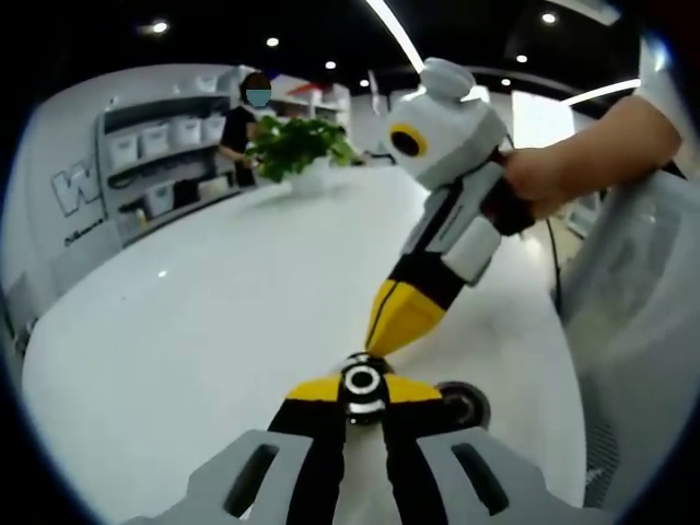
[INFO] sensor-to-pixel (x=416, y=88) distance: 390.2 cm
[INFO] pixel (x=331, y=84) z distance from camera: 347.5 cm
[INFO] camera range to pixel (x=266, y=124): 63.1 cm
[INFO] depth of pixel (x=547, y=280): 21.5 cm
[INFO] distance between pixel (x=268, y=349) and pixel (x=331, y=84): 493.7 cm
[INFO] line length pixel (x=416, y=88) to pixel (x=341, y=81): 164.1 cm
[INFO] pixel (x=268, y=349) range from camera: 17.1 cm
